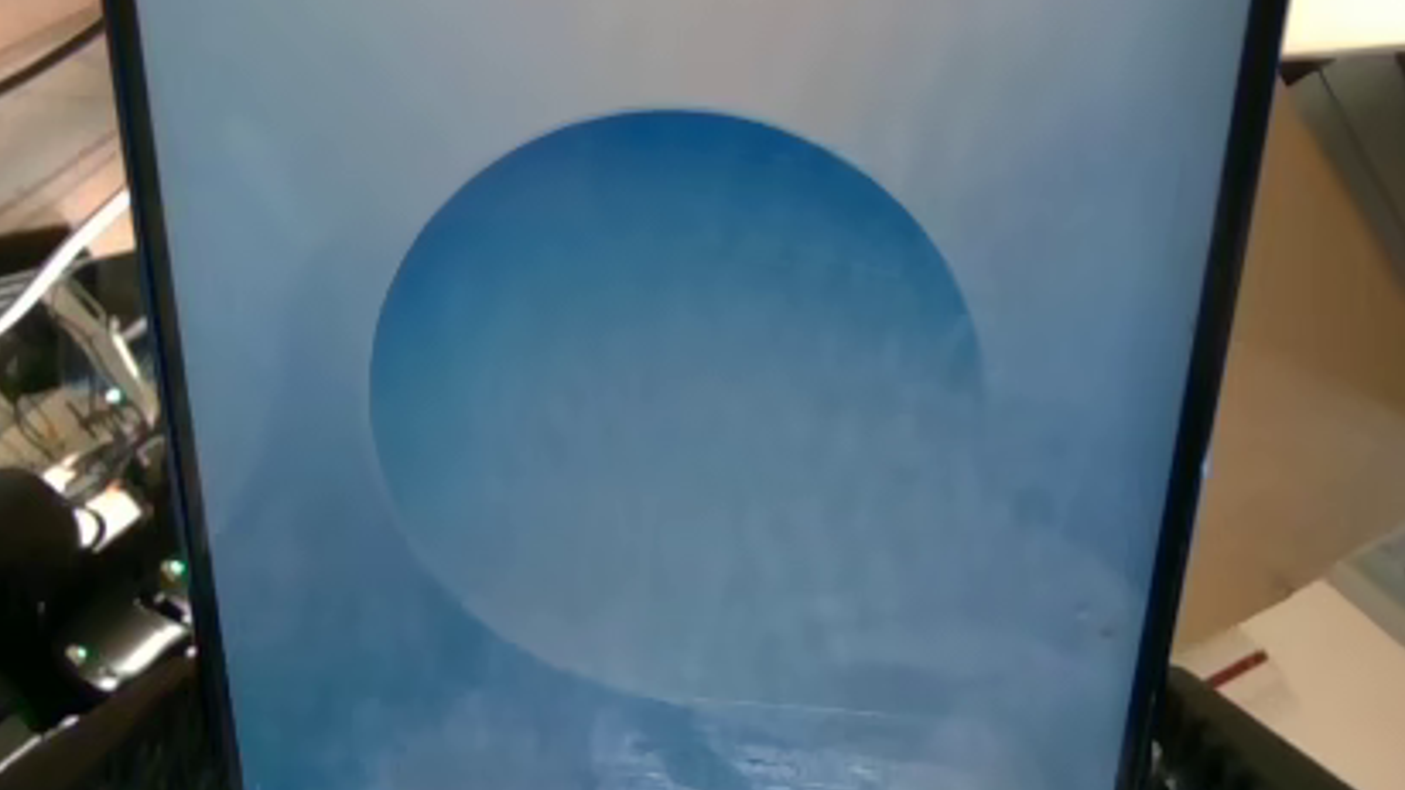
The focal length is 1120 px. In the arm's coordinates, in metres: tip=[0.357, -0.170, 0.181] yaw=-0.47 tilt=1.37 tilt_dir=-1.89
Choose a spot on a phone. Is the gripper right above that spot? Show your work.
Phone: at (699, 42)
Where the gripper would land: (677, 722)
Offset right in the picture ≈ 0.034 m
Offset up in the picture ≈ 0.013 m
Picture right, in the arm's axes = (cos(yaw), sin(yaw)) = (cos(-0.47), sin(-0.47)) = (0.892, -0.453)
Picture up, in the arm's axes = (-sin(yaw), cos(yaw)) = (0.453, 0.892)
Move = offset right · picture right + offset up · picture up = 0.034 · (0.892, -0.453) + 0.013 · (0.453, 0.892) = (0.036, -0.004) m
Goal = tip + move = (0.357, -0.170) + (0.036, -0.004) = (0.393, -0.174) m
Length of the move = √(0.036² + (-0.004)²) = 0.036 m
Lined up (within 0.02 m)? 0.036 ≥ 0.02, so no
